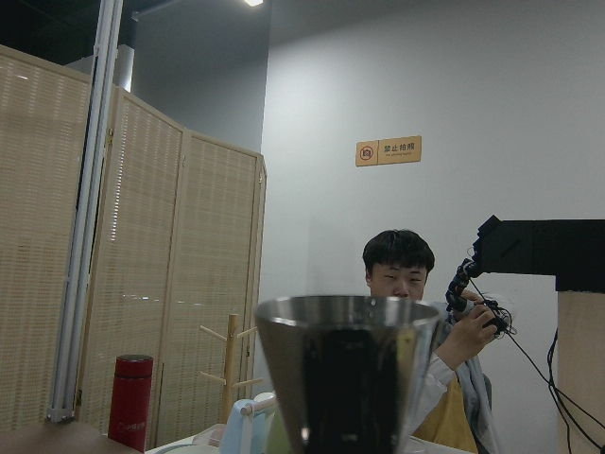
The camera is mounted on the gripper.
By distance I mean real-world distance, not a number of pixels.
Q: Judging from the image, how far is pixel [123, 390] from pixel [100, 273]?
A: 0.70 meters
Q: Tell me the distance from the camera to pixel [510, 36].
A: 2.30 meters
Q: 2 meters — is pixel [100, 273] closer than that to the camera? Answer yes or no.
A: yes
Q: How far off is pixel [123, 390] from whoever took this picture?
A: 0.75 meters
Q: Along the viewing direction, how far away is pixel [184, 313]?
A: 1.72 meters
Q: Out of pixel [484, 251] and pixel [112, 227], which is closer in?
A: pixel [484, 251]
